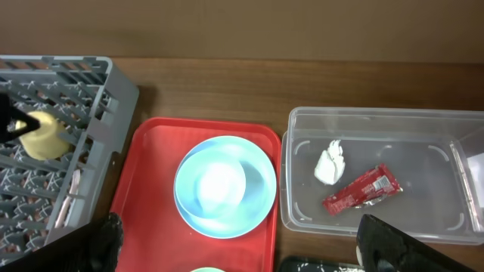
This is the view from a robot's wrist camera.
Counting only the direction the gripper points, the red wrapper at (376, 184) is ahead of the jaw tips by 10.8 inches.
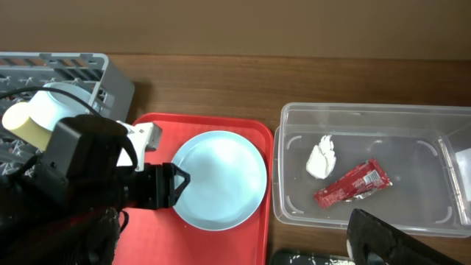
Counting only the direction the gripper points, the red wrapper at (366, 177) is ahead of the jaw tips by 10.8 inches.
